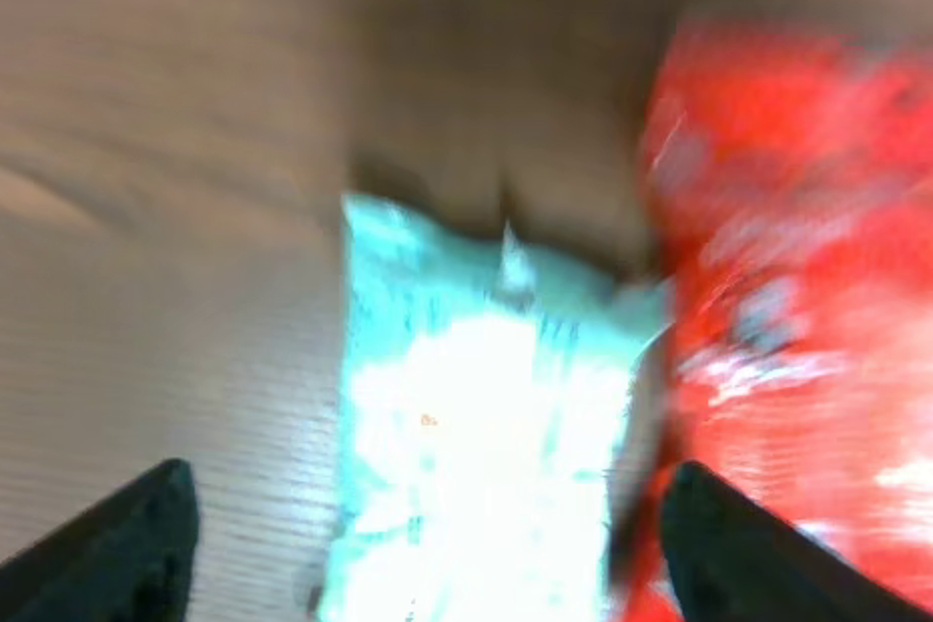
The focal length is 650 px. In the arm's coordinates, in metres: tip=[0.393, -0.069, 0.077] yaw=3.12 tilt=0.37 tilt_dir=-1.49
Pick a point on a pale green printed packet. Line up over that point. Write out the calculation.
Pale green printed packet: pixel (496, 344)
Where the gripper would land: (430, 387)
Offset right in the picture ~ 0.016 m
Offset up in the picture ~ 0.011 m
Picture right, in the arm's axes = (cos(yaw), sin(yaw)) = (cos(3.12), sin(3.12)) = (-1.000, 0.022)
Picture up, in the arm's axes = (-sin(yaw), cos(yaw)) = (-0.022, -1.000)
Move = offset right * picture right + offset up * picture up = 0.016 * (-1.000, 0.022) + 0.011 * (-0.022, -1.000) = (-0.016, -0.011) m
Target = tip + move = (0.393, -0.069) + (-0.016, -0.011) = (0.377, -0.080) m
Length of the move = sqrt((-0.016)**2 + (-0.011)**2) = 0.019 m
Lined up already (within 0.02 m)? 0.019 < 0.02, so yes
